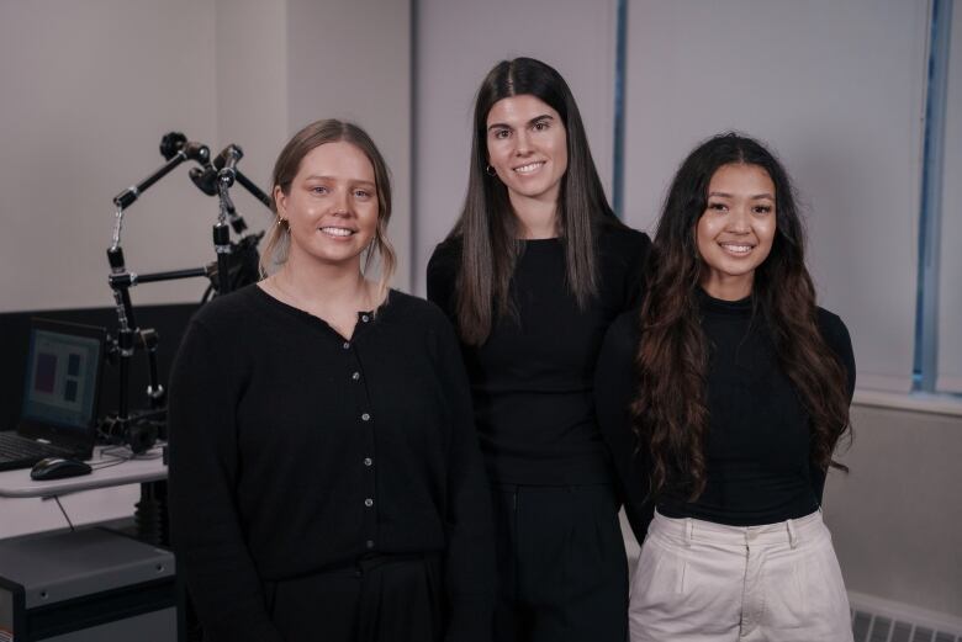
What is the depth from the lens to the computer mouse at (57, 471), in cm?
231.1
